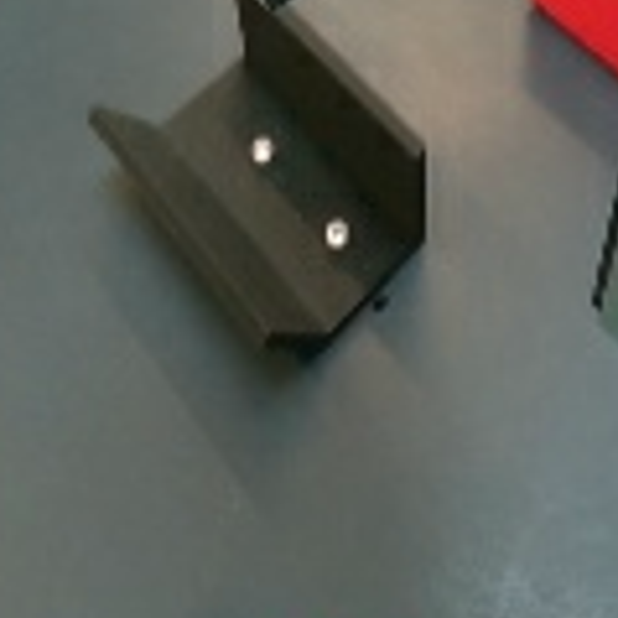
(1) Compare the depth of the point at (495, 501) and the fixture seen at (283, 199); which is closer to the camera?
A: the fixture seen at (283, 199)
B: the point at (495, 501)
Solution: B
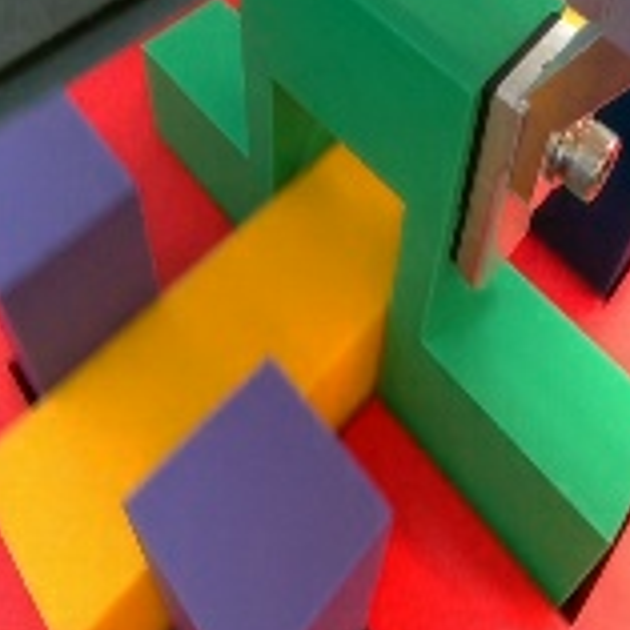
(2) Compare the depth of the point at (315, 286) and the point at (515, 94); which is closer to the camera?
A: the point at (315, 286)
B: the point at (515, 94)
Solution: B
